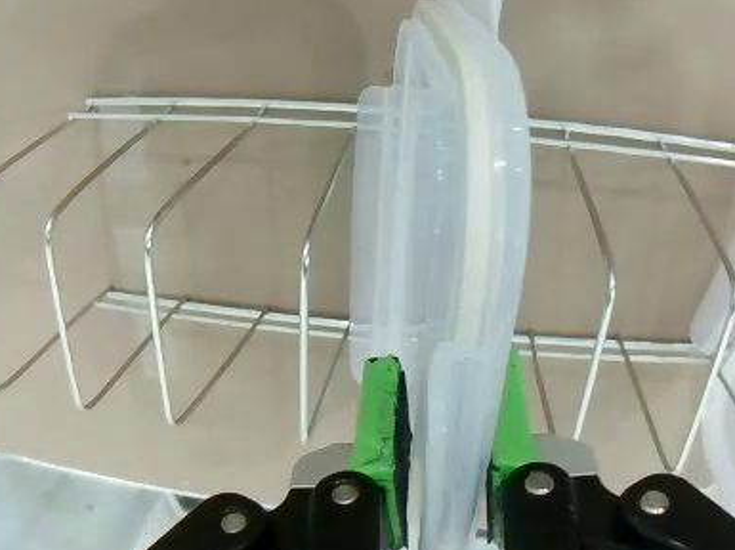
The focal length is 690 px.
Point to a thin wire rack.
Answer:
[207,111]

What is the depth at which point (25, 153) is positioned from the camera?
0.919ft

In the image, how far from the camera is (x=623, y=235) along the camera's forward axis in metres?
0.26

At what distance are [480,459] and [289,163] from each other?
174 mm

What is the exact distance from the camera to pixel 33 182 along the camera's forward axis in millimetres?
287

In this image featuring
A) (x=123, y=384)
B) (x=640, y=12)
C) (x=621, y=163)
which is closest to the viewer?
(x=640, y=12)

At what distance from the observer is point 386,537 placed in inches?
4.00

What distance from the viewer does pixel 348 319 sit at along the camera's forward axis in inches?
11.54

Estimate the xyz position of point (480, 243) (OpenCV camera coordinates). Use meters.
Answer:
(0.017, -0.005, 0.102)

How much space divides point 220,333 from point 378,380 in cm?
18.3

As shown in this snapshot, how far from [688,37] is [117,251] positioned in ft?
0.81

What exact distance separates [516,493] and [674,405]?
0.721 ft

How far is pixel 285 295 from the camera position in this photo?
11.55 inches

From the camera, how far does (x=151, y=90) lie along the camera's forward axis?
259mm

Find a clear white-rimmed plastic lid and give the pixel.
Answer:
[443, 245]

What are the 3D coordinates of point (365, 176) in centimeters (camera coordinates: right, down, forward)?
(-0.1, -3.7, 26.2)

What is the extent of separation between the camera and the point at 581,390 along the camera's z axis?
0.958ft

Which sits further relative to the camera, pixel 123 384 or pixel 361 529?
pixel 123 384

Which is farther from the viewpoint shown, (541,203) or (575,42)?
(541,203)
